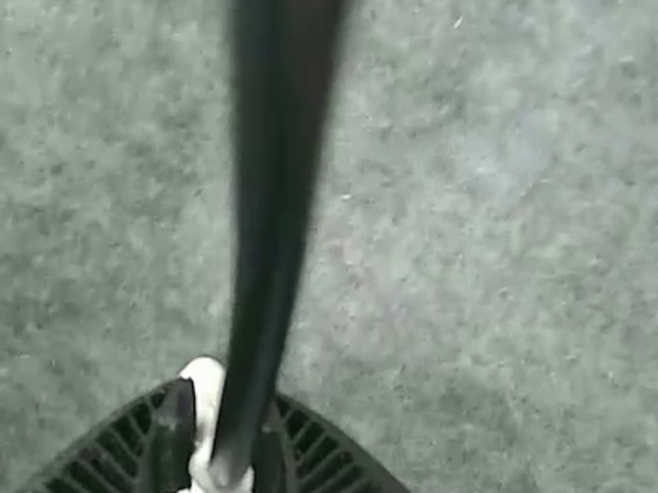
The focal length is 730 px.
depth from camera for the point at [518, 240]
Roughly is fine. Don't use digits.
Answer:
One hundred fifty-nine millimetres
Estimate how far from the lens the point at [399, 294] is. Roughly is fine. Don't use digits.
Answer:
One hundred fifty-six millimetres
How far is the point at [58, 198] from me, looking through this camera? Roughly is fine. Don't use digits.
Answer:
One hundred fifty-two millimetres
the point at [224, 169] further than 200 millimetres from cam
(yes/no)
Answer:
No
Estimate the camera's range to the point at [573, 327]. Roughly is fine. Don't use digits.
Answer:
One hundred fifty-eight millimetres
